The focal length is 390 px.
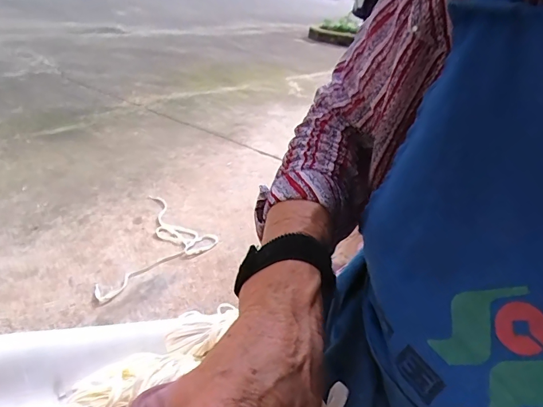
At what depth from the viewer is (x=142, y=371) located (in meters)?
0.64

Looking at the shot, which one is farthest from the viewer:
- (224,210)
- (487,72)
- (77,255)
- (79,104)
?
(79,104)

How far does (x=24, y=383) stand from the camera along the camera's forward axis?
0.65 metres

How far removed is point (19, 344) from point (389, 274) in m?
0.70

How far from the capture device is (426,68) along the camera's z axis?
250mm

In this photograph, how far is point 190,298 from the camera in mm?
900

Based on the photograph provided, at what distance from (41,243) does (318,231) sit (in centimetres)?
103.0

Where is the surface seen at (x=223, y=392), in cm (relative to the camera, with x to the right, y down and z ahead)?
(-2.1, 8.4, 17.5)

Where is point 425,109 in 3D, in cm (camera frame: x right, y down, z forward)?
(9.1, -5.6, 23.3)

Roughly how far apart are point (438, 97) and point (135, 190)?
1220 millimetres

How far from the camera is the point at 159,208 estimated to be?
1216mm

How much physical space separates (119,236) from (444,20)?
3.377 ft

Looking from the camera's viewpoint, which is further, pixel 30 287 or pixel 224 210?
pixel 224 210

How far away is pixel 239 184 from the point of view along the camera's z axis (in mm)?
1463

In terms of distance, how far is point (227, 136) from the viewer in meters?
1.94

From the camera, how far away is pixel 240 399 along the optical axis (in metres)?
0.17

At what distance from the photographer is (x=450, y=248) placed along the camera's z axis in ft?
0.74

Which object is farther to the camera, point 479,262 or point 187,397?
point 479,262

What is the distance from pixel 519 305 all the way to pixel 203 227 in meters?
1.03

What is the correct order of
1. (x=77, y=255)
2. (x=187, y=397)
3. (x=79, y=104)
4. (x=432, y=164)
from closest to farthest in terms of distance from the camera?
1. (x=187, y=397)
2. (x=432, y=164)
3. (x=77, y=255)
4. (x=79, y=104)

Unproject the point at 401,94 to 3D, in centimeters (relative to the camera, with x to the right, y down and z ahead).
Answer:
(8.6, -7.2, 26.1)

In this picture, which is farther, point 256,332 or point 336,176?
point 336,176

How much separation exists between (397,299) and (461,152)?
9.8 cm
